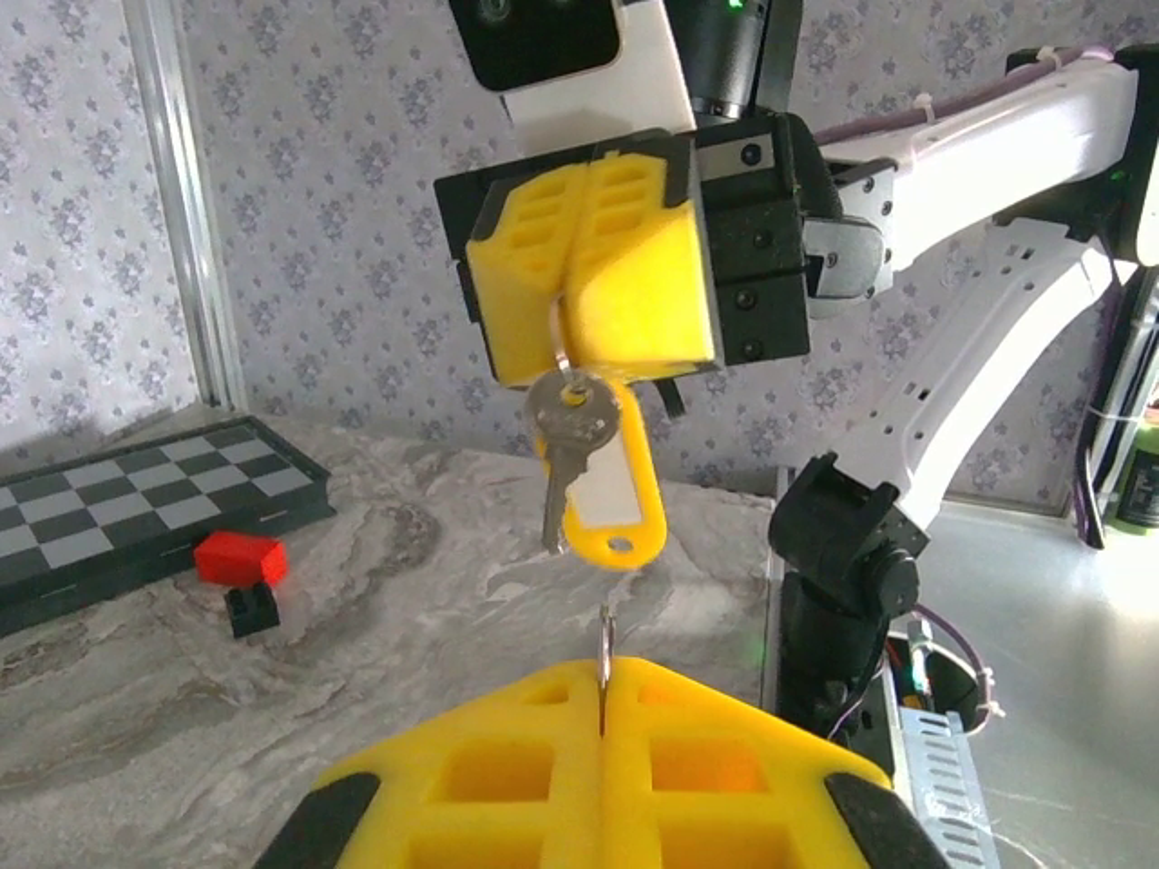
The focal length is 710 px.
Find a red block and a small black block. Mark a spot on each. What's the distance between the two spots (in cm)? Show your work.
Red block: pixel (230, 560), depth ≈ 54.9 cm
Small black block: pixel (250, 607), depth ≈ 51.1 cm
Offset in the image plane ≈ 4.3 cm
Depth offset = 54.9 - 51.1 = 3.8 cm
Distance = sqrt(offset in the image plane^2 + depth offset^2) = sqrt(4.3^2 + 3.8^2) = 5.7 cm
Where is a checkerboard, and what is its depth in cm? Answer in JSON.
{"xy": [78, 520], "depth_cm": 56.1}
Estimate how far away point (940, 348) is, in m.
0.431
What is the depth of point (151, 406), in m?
0.866
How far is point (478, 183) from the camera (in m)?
0.202
